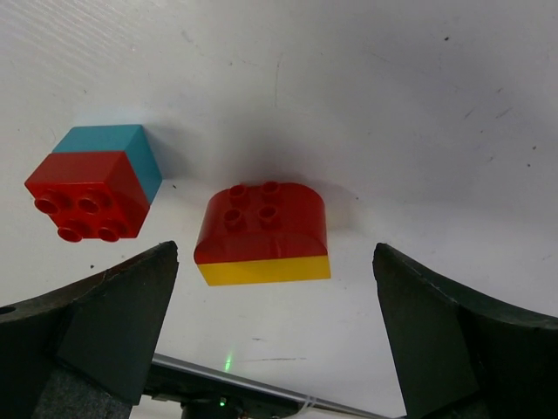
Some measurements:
The remaining forward travel before the fingers are even with the teal lego at pixel x=128, y=139 is 28 mm.
In the left-right direction, the red lego at pixel x=90, y=192 is displaced from the claw by 66 mm to the left.
To line the gripper up with the teal lego at pixel x=128, y=139, it needs to move 59 mm to the left.
The depth of the red lego at pixel x=90, y=192 is 124 mm.
